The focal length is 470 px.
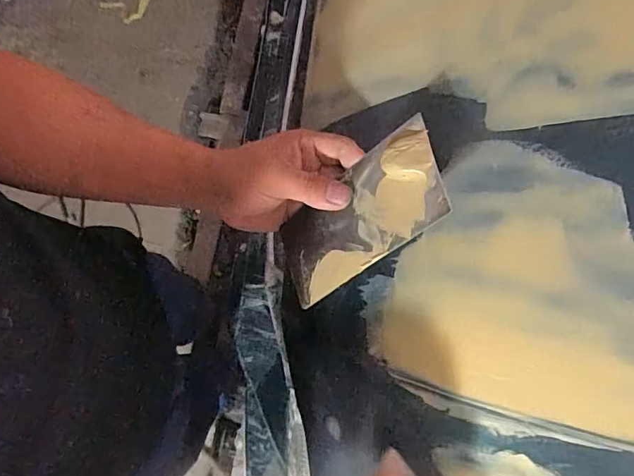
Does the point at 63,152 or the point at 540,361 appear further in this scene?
the point at 63,152

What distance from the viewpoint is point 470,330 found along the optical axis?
0.995ft

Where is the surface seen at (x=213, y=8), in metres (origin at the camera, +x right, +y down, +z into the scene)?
(-0.328, -0.728, 1.506)

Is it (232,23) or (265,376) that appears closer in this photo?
(265,376)

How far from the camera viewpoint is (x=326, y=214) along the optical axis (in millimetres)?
344

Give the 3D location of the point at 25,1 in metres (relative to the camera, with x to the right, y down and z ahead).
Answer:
(-0.889, -0.724, 1.457)

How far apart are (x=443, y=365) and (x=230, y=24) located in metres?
1.45

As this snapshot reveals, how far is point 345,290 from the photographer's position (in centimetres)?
34.8

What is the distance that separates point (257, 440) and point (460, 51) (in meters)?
0.53

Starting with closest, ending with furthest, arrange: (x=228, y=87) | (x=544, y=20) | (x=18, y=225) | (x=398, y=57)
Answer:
1. (x=544, y=20)
2. (x=398, y=57)
3. (x=18, y=225)
4. (x=228, y=87)

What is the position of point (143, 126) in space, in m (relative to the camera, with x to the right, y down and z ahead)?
(-0.133, -0.086, 0.366)

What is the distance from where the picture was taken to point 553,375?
0.28 m

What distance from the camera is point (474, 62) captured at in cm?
33.8

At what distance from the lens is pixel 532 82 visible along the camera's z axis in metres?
0.32

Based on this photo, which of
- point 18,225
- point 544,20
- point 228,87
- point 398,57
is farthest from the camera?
point 228,87

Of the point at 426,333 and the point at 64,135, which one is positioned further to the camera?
the point at 64,135

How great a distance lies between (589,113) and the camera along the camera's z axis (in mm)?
307

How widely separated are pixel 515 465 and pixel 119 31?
1.63 m

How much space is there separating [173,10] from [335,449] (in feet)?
5.03

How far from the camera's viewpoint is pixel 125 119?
364mm

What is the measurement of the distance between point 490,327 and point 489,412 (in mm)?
52

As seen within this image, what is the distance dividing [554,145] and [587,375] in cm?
14.5

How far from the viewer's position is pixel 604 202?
294mm
